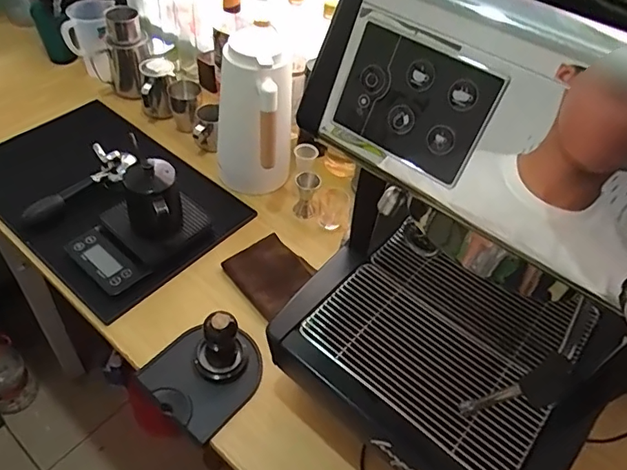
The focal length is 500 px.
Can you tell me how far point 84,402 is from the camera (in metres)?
1.470

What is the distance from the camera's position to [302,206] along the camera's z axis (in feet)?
2.730

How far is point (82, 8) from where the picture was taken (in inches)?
38.42

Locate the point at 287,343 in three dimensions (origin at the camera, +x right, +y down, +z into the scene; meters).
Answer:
(-0.028, 0.117, 0.539)

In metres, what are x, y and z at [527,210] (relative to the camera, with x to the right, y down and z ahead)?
(0.232, -0.027, 0.557)

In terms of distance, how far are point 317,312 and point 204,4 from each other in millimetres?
713

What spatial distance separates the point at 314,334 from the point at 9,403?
52.05 inches

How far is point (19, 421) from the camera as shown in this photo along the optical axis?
1432 mm

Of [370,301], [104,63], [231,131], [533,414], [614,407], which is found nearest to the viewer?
[533,414]

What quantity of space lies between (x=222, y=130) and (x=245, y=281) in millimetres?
270

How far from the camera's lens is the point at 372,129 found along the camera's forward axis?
1.065ft

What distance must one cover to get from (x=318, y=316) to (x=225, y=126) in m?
0.404

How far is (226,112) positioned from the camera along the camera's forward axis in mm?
797

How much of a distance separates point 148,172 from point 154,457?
3.452 feet

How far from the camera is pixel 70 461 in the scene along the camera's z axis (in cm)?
138.0

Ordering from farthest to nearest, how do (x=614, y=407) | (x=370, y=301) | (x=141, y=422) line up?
(x=141, y=422) → (x=614, y=407) → (x=370, y=301)

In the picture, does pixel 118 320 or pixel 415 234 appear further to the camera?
pixel 118 320

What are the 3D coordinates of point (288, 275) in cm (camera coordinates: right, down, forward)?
(-3.7, 6.1, 73.7)

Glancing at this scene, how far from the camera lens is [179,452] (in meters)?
1.404

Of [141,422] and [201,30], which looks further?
[141,422]

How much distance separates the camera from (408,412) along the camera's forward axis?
19.92 inches

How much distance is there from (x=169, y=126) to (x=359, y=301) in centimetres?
58.2

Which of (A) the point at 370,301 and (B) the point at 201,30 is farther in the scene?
(B) the point at 201,30
